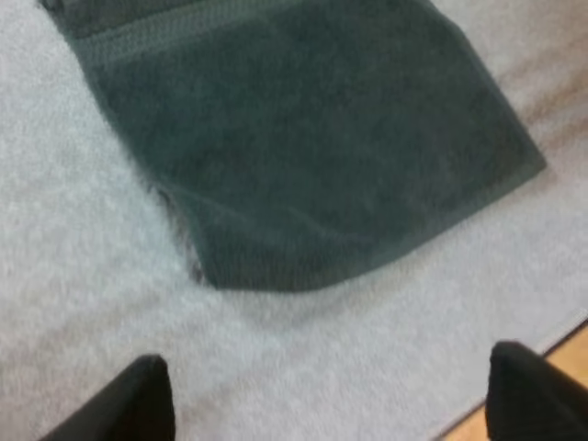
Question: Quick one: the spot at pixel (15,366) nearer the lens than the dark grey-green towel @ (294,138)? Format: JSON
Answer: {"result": true}

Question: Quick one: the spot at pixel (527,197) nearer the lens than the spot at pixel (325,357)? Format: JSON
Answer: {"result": false}

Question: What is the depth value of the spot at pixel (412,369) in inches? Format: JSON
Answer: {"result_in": 15.3}

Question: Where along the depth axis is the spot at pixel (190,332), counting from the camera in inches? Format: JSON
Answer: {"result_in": 14.1}

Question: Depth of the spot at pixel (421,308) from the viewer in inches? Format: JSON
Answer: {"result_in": 15.8}

